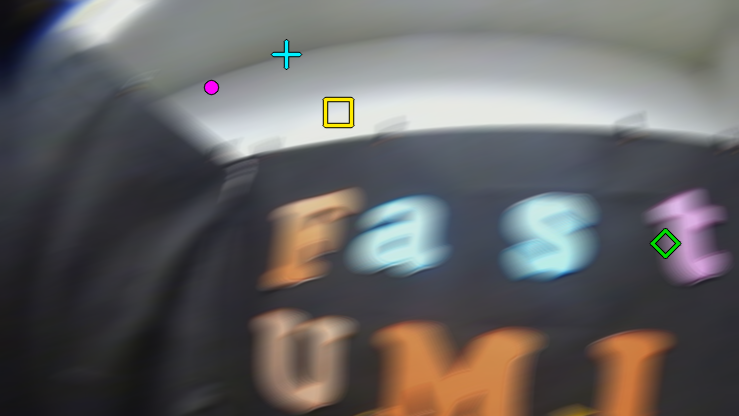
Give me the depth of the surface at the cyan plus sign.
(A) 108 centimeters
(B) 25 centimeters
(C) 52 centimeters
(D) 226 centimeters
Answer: (D)
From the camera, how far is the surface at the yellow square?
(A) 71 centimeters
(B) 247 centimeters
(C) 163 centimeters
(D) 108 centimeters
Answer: (C)
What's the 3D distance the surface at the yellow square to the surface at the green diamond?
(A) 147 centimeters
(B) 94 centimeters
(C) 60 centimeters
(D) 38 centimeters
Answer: (A)
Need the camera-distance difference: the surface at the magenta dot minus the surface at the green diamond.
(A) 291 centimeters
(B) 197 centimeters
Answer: (B)
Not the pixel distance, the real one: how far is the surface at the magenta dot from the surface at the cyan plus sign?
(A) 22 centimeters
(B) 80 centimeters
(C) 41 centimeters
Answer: (B)
